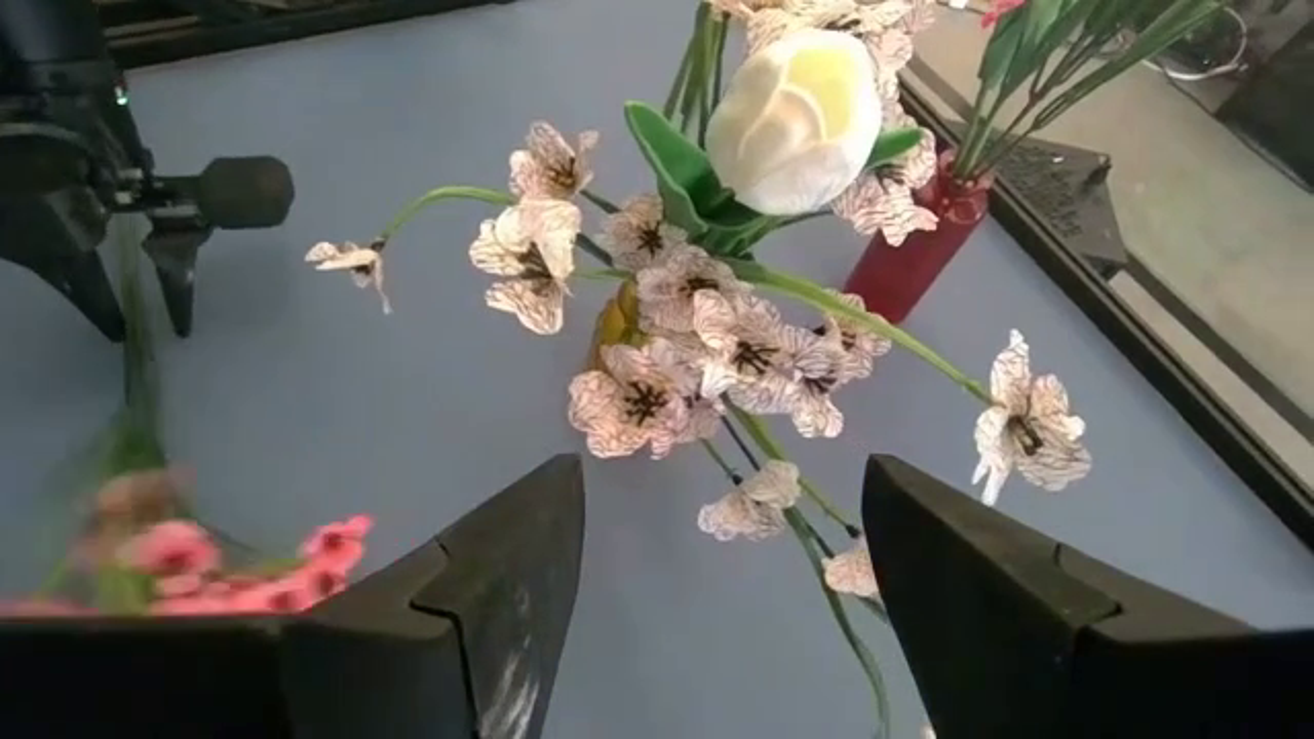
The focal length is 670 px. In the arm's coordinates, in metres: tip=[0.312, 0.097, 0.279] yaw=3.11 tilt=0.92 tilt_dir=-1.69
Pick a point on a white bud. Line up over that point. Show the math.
White bud: at (791, 113)
Going straight down, the gripper lands at: (622, 693)
Gap right in the picture ≈ 0.011 m
Gap up in the picture ≈ 0.065 m
Picture right, in the arm's axes = (cos(yaw), sin(yaw)) = (cos(3.11), sin(3.11)) = (-1.000, 0.032)
Picture up, in the arm's axes = (-sin(yaw), cos(yaw)) = (-0.032, -1.000)
Move = gap right × picture right + gap up × picture up = 0.011 × (-1.000, 0.032) + 0.065 × (-0.032, -1.000) = (-0.013, -0.065) m
New position = tip + move = (0.312, 0.097) + (-0.013, -0.065) = (0.299, 0.032) m
Length of the move = √((-0.013)² + (-0.065)²) = 0.066 m
Lined up before moving (within 0.02 m)? 0.066 ≥ 0.02, so no
